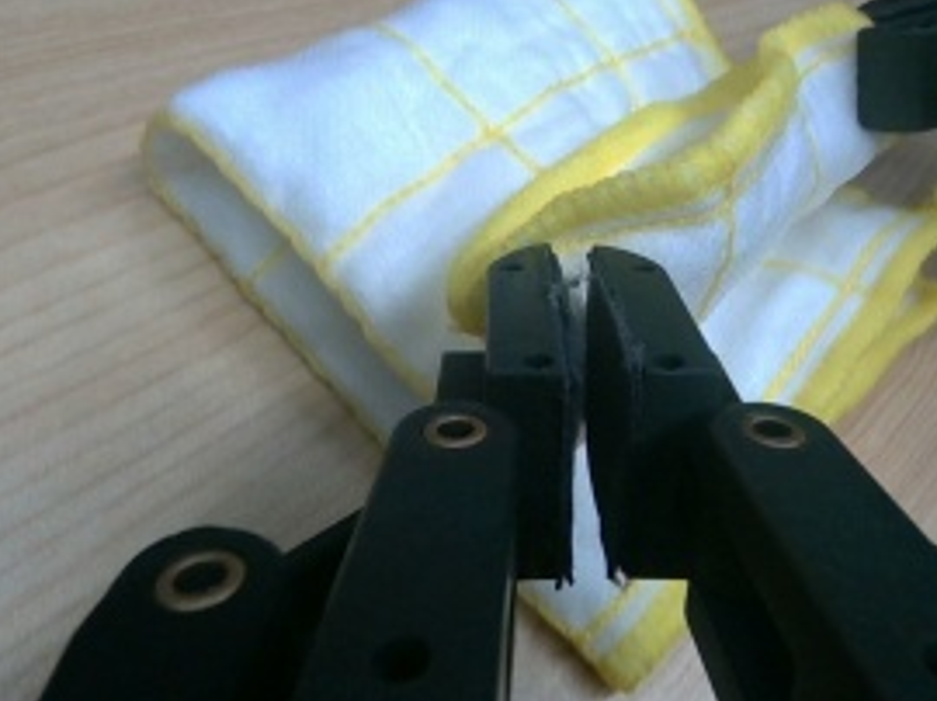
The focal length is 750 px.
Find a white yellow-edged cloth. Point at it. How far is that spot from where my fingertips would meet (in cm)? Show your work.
Where the fingertips would meet: at (568, 331), depth ~ 11.2 cm
White yellow-edged cloth: at (539, 112), depth ~ 15.2 cm
Ahead = object depth - fingertip depth = 15.2 - 11.2 = 4.0 cm
Right of the fingertips ~ -0.2 cm
Down from the fingertips ~ -4.2 cm
Straight-line distance = sqrt(ahead**2 + right**2 + down**2) = sqrt(4.0**2 + (-0.2)**2 + (-4.2)**2) = 5.8 cm
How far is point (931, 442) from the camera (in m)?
0.167
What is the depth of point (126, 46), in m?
0.165
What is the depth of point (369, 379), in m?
0.130
